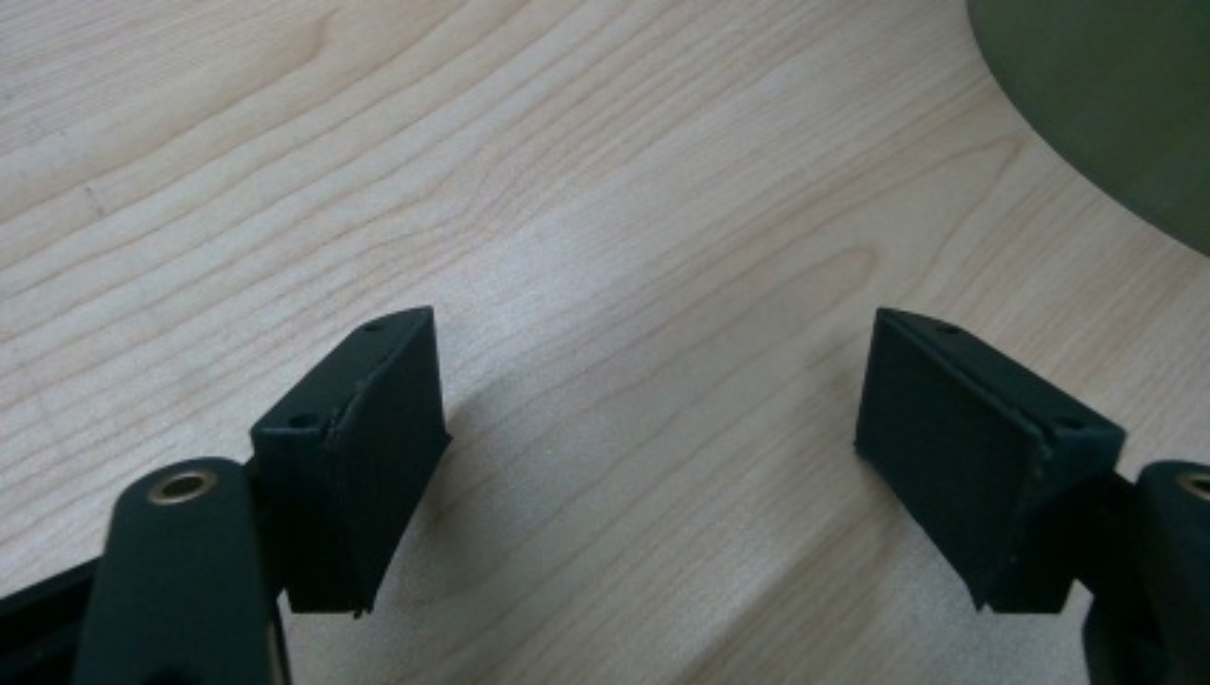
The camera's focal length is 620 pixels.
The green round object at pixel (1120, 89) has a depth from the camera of 11.7 centimeters.
